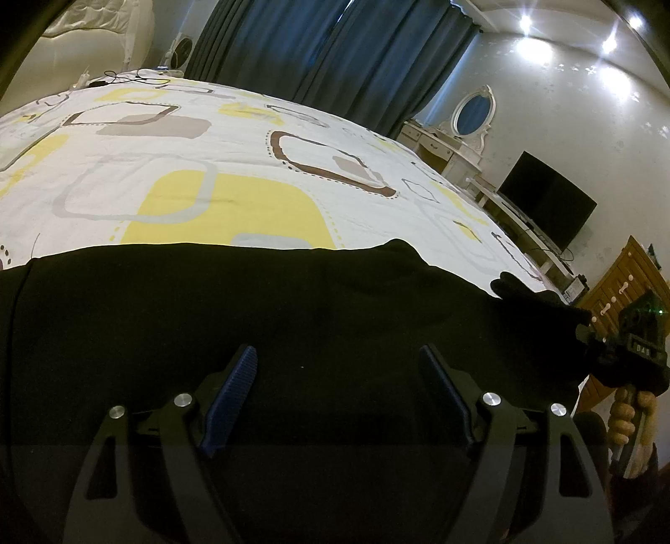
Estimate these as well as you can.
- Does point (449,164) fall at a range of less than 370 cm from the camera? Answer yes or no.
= Yes.
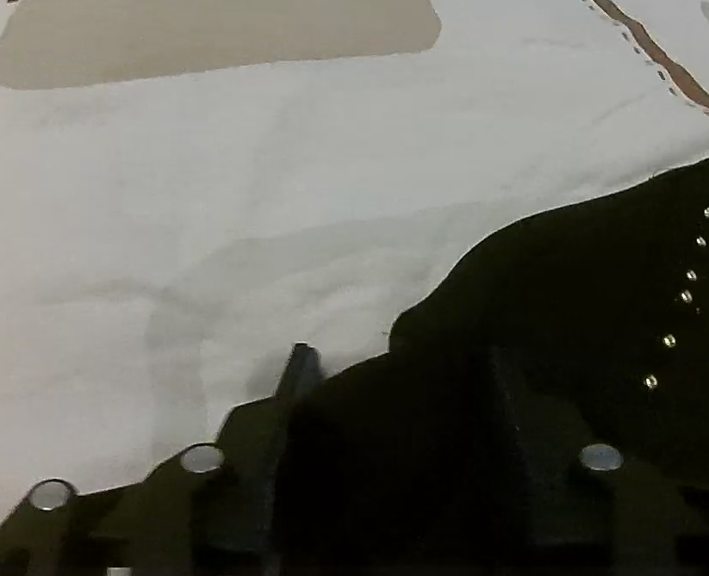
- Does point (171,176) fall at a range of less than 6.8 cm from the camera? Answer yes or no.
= No.
